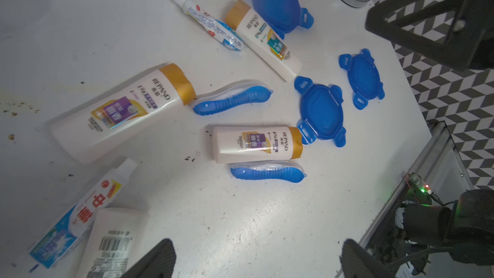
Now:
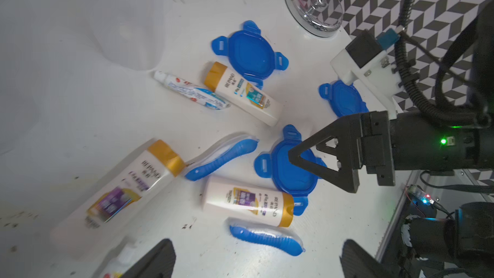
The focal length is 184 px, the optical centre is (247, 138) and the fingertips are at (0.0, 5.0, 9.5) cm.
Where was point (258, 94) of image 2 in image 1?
[280, 43]
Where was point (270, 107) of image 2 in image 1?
[289, 59]
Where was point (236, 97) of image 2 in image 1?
[256, 42]
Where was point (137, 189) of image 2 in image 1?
[145, 104]
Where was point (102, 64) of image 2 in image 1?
out of view
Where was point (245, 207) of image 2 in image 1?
[256, 148]
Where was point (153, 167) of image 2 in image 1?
[164, 87]
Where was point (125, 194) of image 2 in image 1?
[132, 106]
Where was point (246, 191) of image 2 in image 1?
[255, 133]
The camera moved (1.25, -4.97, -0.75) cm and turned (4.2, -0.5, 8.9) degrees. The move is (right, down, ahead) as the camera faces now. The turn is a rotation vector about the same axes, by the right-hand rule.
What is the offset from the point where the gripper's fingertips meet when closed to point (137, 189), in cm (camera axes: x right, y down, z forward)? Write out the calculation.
Same point in image 1: (145, 104)
Lens distortion: small, but non-square pixels can throw off triangulation
Depth by eye ≈ 18.4 cm
Right of the camera ≈ -11.1 cm
Down from the camera ≈ 4.7 cm
From the fingertips = (right, down, depth) − fingertips = (-11.1, 4.7, 18.4) − (0.0, 5.0, 9.5) = (-11.1, -0.3, 8.9) cm
Between the fingers? no
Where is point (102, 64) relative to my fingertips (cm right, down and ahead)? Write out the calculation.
Same point in image 1: out of view, so can't triangulate
Depth by eye ≈ 22.6 cm
Right of the camera ≈ -18.0 cm
Down from the camera ≈ -8.7 cm
From the fingertips = (right, down, depth) − fingertips = (-18.0, -8.7, 22.6) − (0.0, 5.0, 9.5) = (-18.0, -13.7, 13.1) cm
Between the fingers? no
